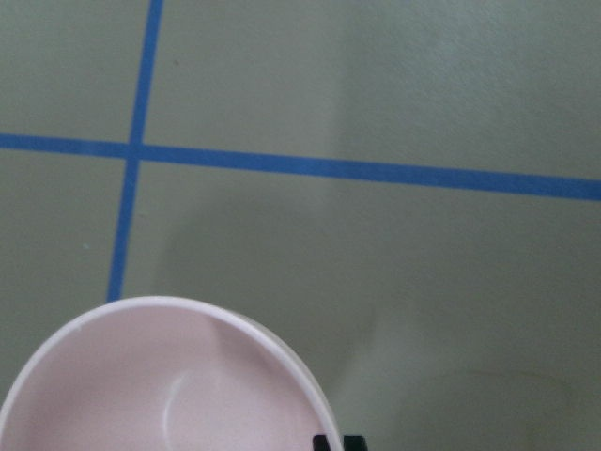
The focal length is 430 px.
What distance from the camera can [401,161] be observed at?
224mm

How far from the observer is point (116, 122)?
0.267 metres

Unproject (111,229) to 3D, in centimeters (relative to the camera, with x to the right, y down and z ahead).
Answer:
(-11.5, 0.4, 26.3)

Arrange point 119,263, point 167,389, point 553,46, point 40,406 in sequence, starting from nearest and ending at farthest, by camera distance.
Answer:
1. point 40,406
2. point 167,389
3. point 553,46
4. point 119,263

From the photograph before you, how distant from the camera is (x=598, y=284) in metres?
0.199

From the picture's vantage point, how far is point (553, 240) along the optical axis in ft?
0.671

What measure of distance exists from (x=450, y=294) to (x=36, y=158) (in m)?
0.267

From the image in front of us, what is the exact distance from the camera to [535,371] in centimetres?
20.2

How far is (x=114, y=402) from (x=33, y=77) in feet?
0.749

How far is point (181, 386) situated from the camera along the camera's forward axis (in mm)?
191

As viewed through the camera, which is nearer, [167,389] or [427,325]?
[167,389]

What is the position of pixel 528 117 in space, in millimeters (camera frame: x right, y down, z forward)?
(111, -52, 211)

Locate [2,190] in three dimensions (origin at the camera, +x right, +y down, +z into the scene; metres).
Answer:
(-0.199, -0.022, 0.288)

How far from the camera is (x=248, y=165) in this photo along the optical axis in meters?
0.244

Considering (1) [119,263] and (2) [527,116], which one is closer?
(2) [527,116]

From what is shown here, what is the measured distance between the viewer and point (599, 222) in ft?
0.658

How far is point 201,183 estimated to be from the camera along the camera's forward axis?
25.0 cm

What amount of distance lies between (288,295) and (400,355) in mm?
65

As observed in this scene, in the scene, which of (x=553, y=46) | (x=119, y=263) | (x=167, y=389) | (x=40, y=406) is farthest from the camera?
(x=119, y=263)

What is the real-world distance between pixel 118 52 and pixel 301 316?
19.8 centimetres

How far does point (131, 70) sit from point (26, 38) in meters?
0.093

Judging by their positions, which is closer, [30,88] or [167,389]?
[167,389]

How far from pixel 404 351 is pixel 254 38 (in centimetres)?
19.0
